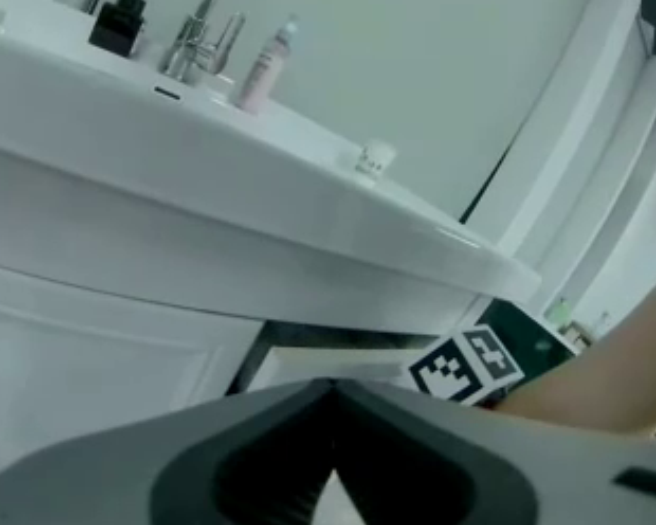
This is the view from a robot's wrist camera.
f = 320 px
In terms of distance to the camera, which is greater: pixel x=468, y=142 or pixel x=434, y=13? Pixel x=468, y=142
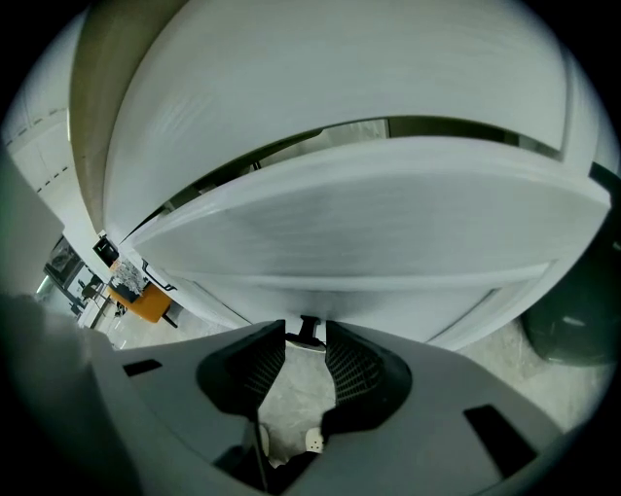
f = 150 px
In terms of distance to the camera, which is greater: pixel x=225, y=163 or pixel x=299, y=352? Pixel x=299, y=352
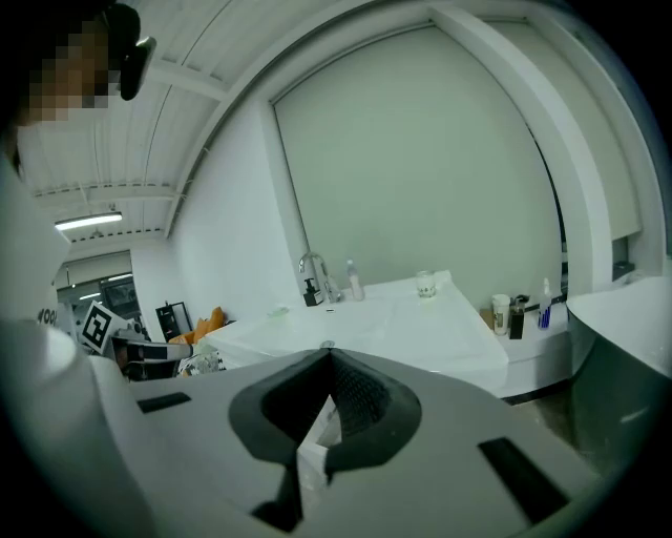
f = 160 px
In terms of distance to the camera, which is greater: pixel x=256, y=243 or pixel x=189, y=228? Pixel x=189, y=228
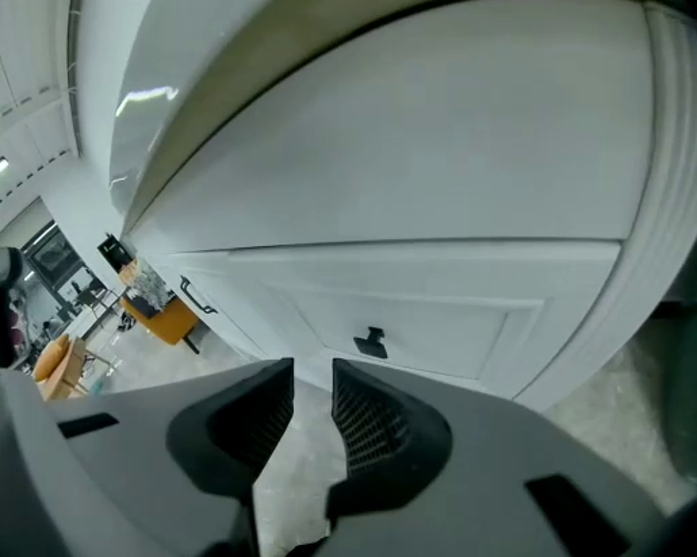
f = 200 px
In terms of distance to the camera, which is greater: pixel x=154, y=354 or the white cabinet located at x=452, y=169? Pixel x=154, y=354
